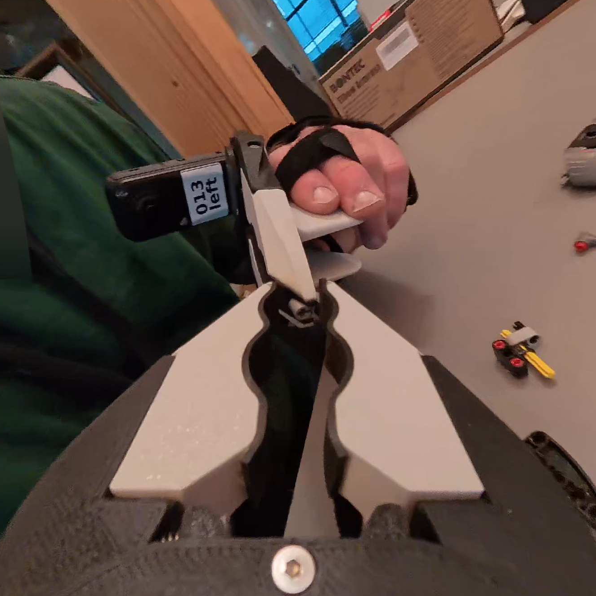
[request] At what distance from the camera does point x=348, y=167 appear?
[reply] Roughly 18.6 cm.
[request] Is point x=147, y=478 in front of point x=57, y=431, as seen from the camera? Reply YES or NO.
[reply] YES.
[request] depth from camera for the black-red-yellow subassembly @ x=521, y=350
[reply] Roughly 18.7 cm.
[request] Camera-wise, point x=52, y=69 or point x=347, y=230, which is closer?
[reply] Point x=347, y=230.
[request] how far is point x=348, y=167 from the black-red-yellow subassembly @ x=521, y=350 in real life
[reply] Roughly 13.0 cm.
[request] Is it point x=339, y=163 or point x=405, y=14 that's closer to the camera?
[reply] Point x=339, y=163.
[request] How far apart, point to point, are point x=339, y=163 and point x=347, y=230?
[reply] Roughly 5.4 cm.
